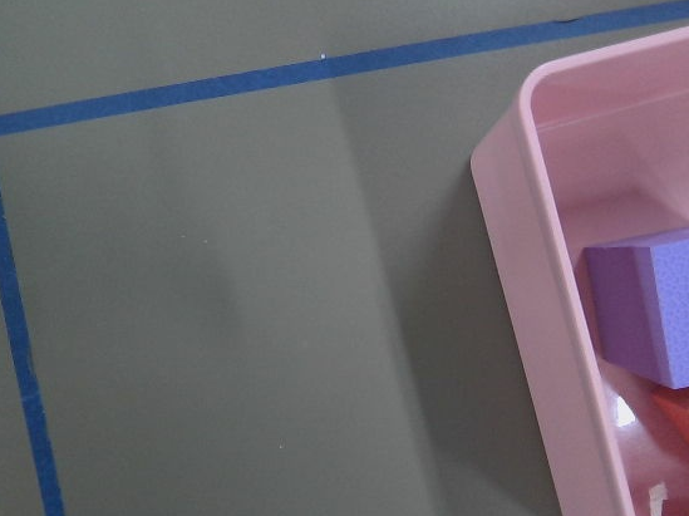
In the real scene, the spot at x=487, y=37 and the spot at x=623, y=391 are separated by 20 cm, point to point.
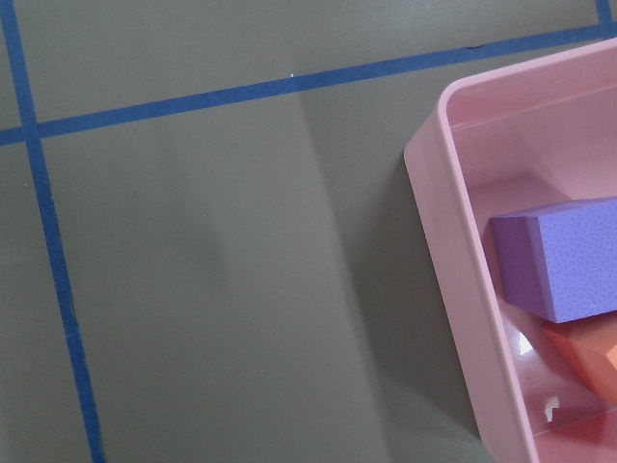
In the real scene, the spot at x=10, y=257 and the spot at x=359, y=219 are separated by 24 cm, point to point.
